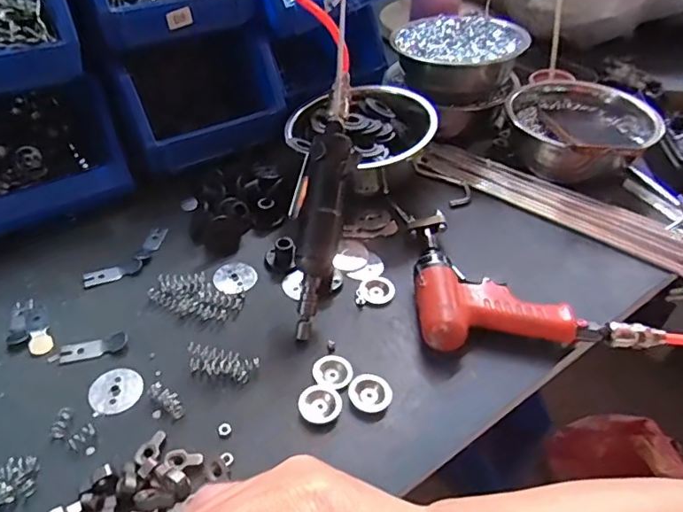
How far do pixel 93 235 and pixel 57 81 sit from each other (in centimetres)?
17.8

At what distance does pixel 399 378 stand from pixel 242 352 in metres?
0.149

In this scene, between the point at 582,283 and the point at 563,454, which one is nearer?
the point at 582,283

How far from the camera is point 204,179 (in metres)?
0.651

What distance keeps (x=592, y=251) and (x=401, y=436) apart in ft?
1.072

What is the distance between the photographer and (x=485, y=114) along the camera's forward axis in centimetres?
77.5

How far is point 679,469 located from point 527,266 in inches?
18.57

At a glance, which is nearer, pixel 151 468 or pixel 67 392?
pixel 151 468

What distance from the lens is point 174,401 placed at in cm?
45.3

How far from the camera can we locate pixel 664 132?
713 millimetres

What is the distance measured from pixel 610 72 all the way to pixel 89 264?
907mm

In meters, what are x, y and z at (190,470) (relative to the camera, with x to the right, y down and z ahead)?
(-0.118, 0.167, 0.411)

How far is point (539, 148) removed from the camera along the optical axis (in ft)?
2.352

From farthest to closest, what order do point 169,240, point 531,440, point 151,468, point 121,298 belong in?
point 531,440, point 169,240, point 121,298, point 151,468

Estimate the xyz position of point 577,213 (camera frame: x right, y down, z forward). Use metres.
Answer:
(0.283, -0.052, 0.671)

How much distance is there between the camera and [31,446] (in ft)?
1.378

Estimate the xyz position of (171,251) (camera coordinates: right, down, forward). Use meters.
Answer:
(-0.197, -0.006, 0.605)

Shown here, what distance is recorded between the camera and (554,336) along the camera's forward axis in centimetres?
51.2

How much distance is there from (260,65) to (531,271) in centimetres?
42.9

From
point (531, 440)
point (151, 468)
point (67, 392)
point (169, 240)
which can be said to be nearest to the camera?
point (151, 468)

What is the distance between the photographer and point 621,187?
2.419 feet

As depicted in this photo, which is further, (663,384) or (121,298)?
(663,384)

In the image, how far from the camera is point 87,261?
1.929 ft
